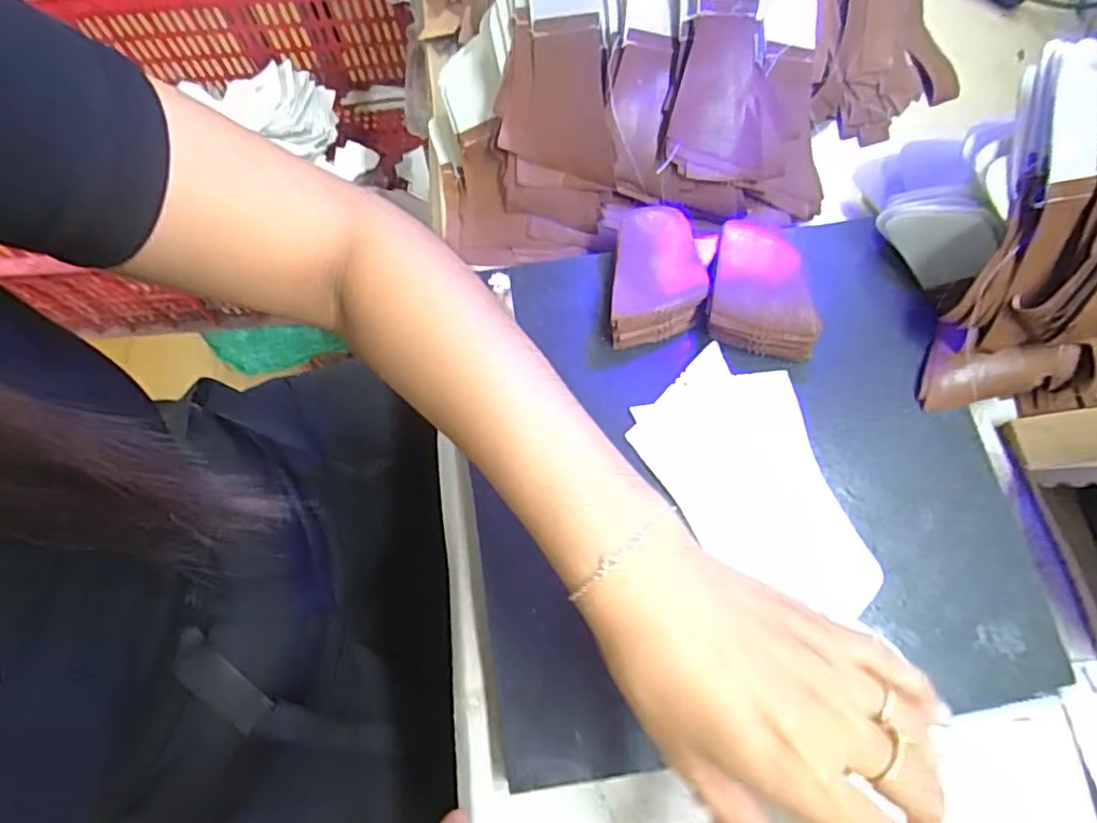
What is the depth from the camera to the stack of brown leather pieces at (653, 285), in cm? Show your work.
Edges: (665, 205), (655, 342)
Physical size across the line of sight ≈ 8.8 cm
Size in pixels = √((665 - 655)² + (342 - 205)²) = 137 px
Focal length ≈ 610 px
Distance from the camera = focal length · physical size / size in pixels = 610 · 8.8 / 137 = 39.2 cm
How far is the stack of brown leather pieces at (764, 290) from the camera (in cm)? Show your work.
Edges: (762, 223), (762, 355)
Physical size across the line of sight ≈ 8.2 cm
Size in pixels = 355 - 223 = 132 px
Distance from the camera = focal length · physical size / size in pixels = 610 · 8.2 / 132 = 37.9 cm
